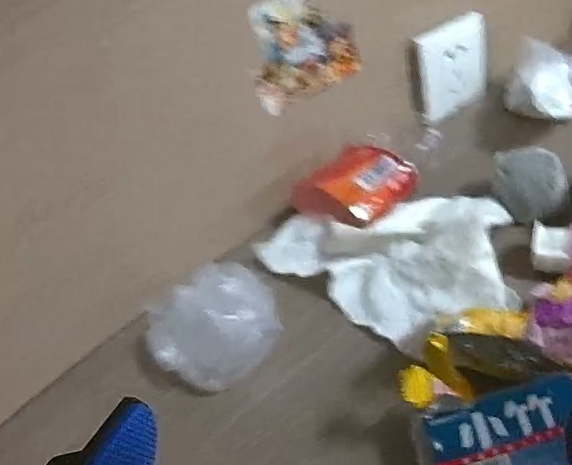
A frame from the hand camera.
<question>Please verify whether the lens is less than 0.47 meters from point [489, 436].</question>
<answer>yes</answer>
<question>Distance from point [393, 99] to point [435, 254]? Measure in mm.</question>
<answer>169 millimeters</answer>
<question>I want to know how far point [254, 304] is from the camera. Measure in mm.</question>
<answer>281 millimeters</answer>
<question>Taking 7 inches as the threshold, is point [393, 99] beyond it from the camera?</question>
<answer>yes</answer>
